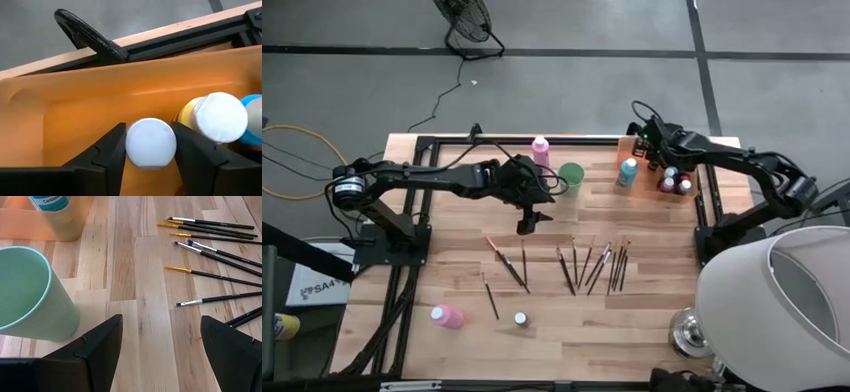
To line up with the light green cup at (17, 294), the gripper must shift left.
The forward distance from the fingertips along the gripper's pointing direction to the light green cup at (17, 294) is 8.9 centimeters.
